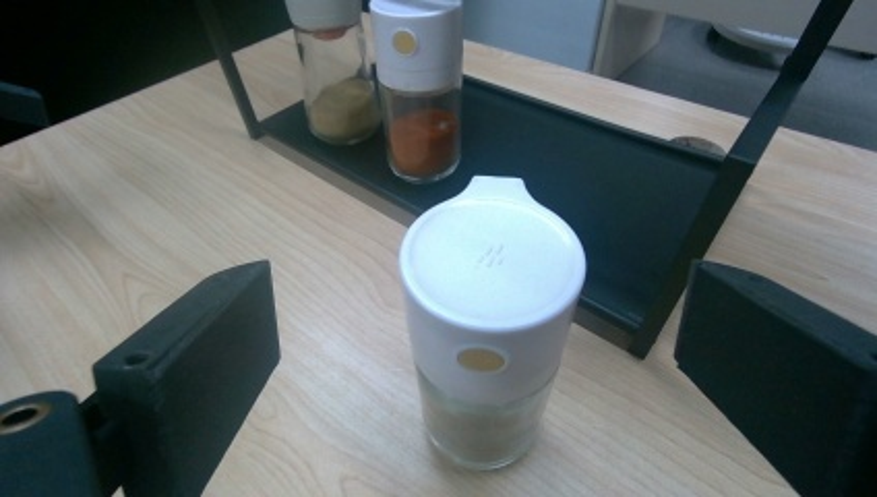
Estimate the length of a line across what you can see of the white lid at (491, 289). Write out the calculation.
Real span ≈ 5.7 cm
Opposite edges: (406, 289), (580, 289)
Span in the image = 580 − 406 = 174 px
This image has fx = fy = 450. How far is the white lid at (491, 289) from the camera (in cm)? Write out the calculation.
Distance = focal length × real span / span in the image = 450 × 5.7 / 174 = 14.7 cm
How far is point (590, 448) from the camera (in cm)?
24.2
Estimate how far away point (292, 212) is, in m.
0.388
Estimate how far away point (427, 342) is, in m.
0.157
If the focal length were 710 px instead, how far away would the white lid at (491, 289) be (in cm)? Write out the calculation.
Distance = focal length × real span / span in the image = 710 × 5.7 / 174 = 23.3 cm
